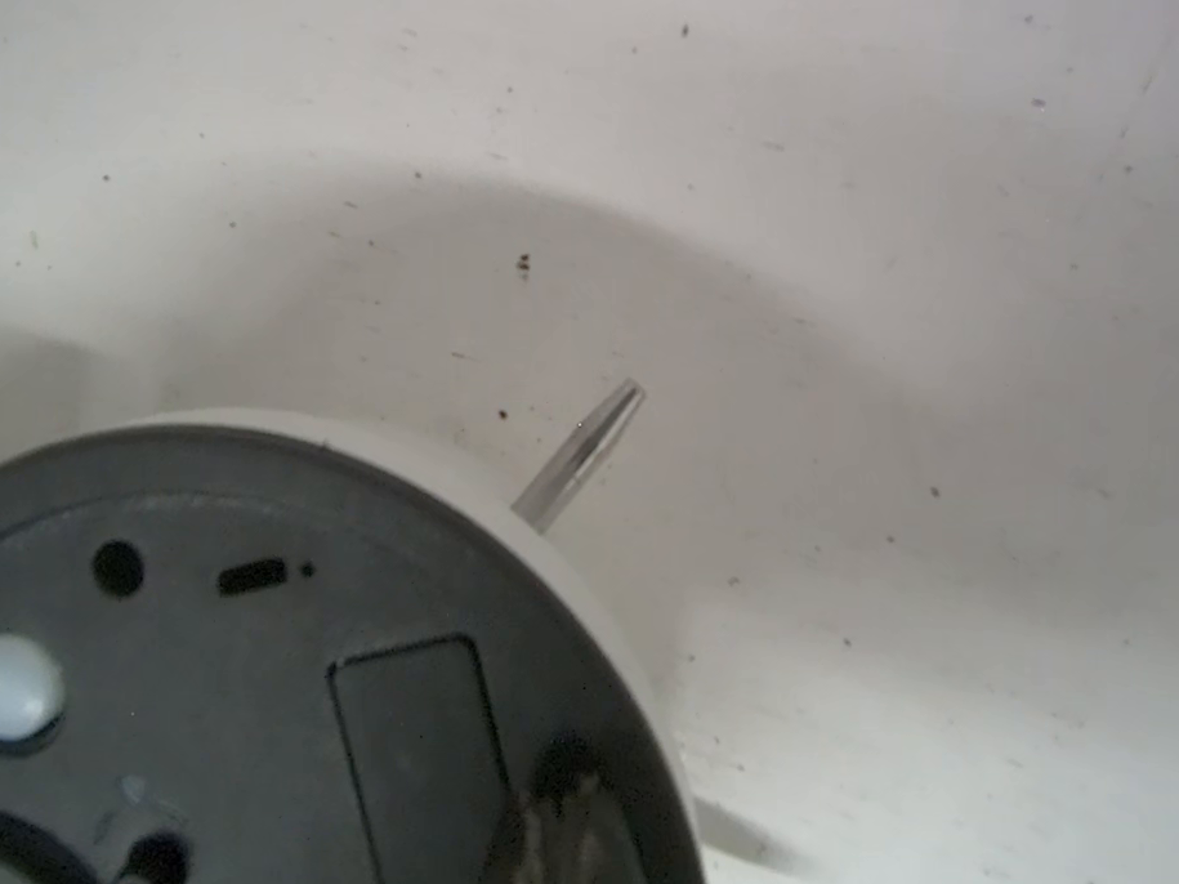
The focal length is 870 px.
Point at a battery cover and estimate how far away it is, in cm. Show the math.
Pixel: (410, 727)
Opposite edges: (370, 850), (500, 818)
Apparent span = √((500 - 370)² + (850 - 818)²) = 134 px
Real span ≈ 1.3 cm
Distance = focal length · real span / apparent span = 870 · 1.3 / 134 = 8.4 cm
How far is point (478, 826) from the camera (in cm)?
8.5
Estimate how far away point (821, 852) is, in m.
0.135
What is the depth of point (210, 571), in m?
0.085
